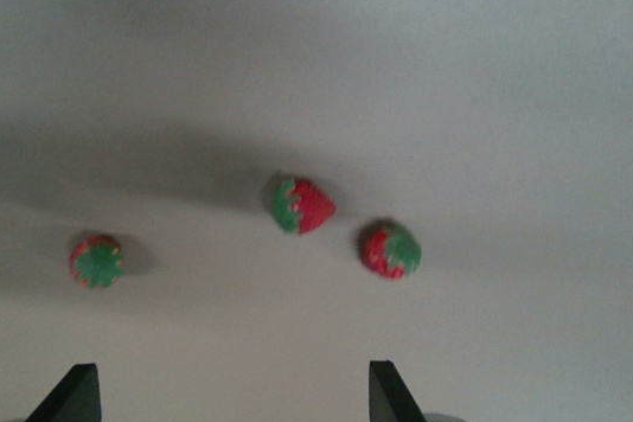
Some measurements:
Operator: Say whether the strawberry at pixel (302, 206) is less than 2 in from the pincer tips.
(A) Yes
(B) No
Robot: (B) No
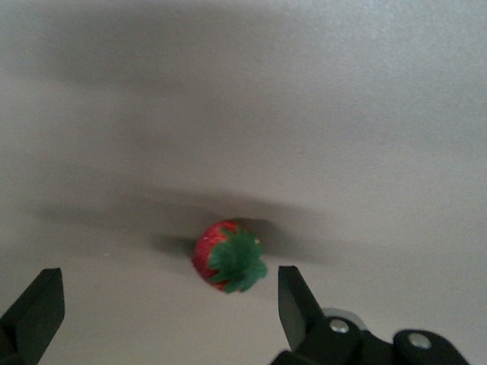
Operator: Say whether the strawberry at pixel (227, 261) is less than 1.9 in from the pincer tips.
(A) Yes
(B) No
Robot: (A) Yes
